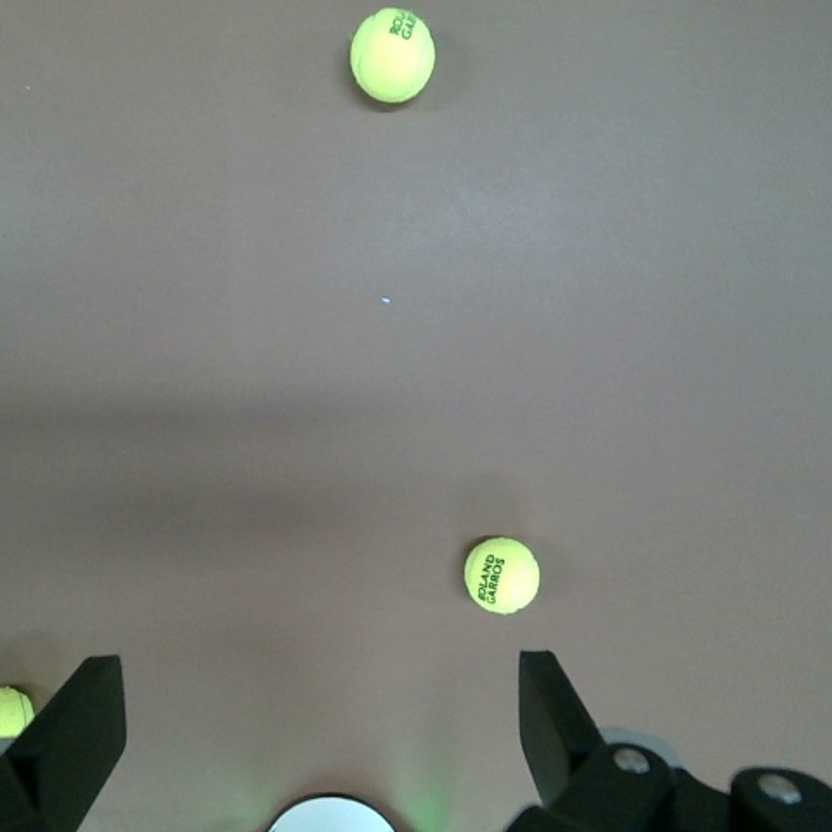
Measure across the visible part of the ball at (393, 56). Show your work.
Actual size ~ 6.7 cm
Opposite edges: (351, 56), (434, 56)
Size in the image = 434 - 351 = 83 px
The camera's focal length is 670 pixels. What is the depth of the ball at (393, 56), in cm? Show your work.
Depth = focal length * actual size / size in the image = 670 * 6.7 / 83 = 54.1 cm
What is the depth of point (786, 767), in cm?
69.6
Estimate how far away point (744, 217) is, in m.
0.594
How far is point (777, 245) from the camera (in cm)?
59.8
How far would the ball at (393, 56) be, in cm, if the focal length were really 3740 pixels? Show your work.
Depth = focal length * actual size / size in the image = 3740 * 6.7 / 83 = 301.9 cm
